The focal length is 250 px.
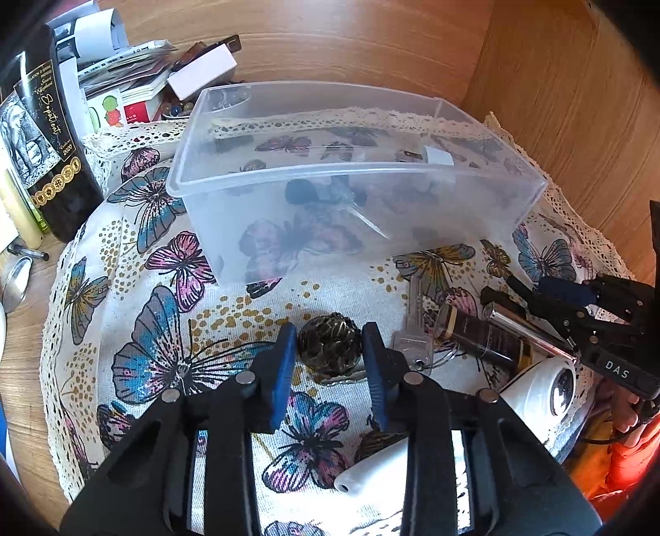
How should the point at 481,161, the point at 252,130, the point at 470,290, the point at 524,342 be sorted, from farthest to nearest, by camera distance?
the point at 252,130 → the point at 481,161 → the point at 470,290 → the point at 524,342

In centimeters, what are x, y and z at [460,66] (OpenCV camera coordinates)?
(24.0, -37.1, 31.4)

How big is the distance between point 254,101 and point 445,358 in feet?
0.852

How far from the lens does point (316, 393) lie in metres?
0.110

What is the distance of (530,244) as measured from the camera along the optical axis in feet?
0.689

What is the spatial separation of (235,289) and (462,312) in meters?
0.133

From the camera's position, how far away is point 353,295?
0.473 feet

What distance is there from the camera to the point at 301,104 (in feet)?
0.732

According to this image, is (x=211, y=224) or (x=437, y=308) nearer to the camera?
(x=211, y=224)

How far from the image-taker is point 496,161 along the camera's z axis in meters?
0.188

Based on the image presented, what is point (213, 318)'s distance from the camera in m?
0.122

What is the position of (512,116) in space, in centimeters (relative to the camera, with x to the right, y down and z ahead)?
(31.5, -25.8, 29.5)

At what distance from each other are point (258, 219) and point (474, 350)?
0.135 meters

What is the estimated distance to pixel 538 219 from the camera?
0.757ft

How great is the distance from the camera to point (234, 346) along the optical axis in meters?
0.117

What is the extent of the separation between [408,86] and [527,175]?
0.295 meters

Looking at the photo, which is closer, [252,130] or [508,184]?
[508,184]

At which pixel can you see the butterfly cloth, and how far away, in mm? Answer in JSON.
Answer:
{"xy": [136, 322], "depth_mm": 109}
